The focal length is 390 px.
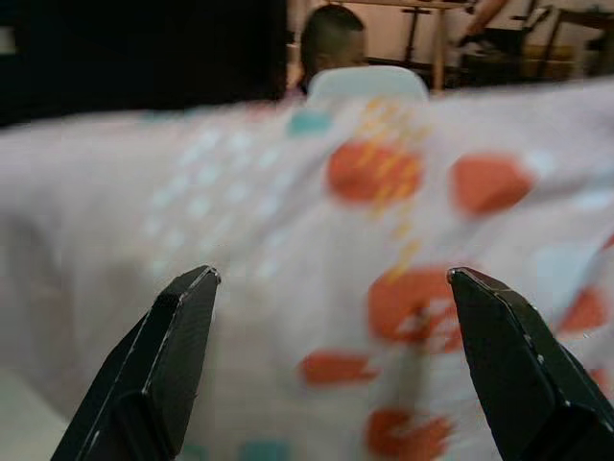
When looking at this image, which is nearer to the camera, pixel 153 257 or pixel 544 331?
pixel 544 331

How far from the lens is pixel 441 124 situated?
13.7cm

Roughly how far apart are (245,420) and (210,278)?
0.155ft

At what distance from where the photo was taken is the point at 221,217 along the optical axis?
0.434ft

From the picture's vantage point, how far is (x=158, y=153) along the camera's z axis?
13.0 cm

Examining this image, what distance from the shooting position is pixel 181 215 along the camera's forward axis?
131mm

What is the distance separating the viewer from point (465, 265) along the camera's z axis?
12.9 cm

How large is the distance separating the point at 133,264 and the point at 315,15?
94.0 cm

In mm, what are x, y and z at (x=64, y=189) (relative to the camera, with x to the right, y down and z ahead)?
(-81, -12, 128)

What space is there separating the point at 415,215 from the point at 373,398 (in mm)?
62

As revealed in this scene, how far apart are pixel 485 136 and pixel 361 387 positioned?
0.095m

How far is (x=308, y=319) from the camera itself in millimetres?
125

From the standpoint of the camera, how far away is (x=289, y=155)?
0.442 ft

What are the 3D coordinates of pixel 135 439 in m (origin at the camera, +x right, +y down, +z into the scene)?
(-0.031, 0.038, 0.069)

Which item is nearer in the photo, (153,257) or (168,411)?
(168,411)

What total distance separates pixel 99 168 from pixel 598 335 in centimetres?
17.3

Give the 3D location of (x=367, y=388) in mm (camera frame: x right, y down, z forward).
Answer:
(19, 52, 125)

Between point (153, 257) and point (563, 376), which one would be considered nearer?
point (563, 376)

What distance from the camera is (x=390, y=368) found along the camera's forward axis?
0.408 ft

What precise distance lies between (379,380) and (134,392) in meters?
0.081

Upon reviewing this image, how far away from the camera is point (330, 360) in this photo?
12.4 cm
